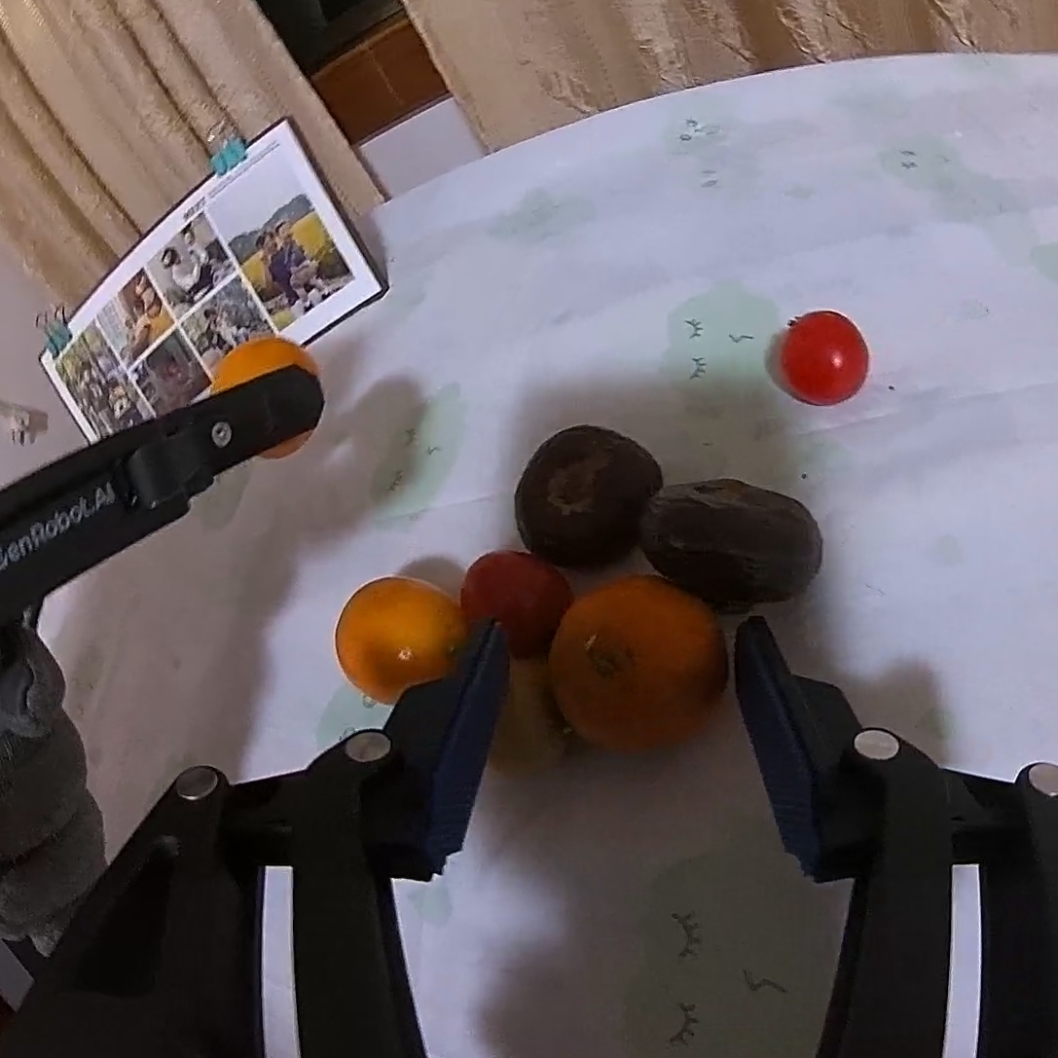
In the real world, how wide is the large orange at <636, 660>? 3.6 cm
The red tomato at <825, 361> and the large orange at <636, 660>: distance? 9.9 cm
